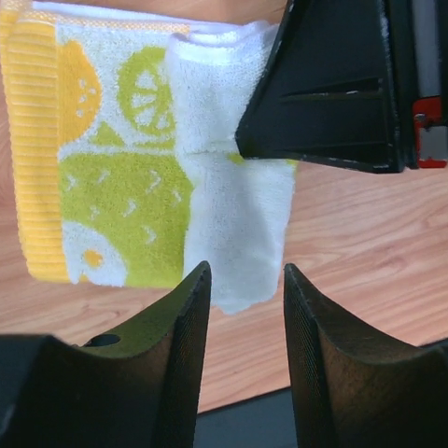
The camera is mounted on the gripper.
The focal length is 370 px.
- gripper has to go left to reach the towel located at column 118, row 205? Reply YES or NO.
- YES
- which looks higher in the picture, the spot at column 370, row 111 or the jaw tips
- the spot at column 370, row 111
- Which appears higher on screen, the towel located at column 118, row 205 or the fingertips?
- the towel located at column 118, row 205
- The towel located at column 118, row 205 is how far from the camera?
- 17.5 centimetres
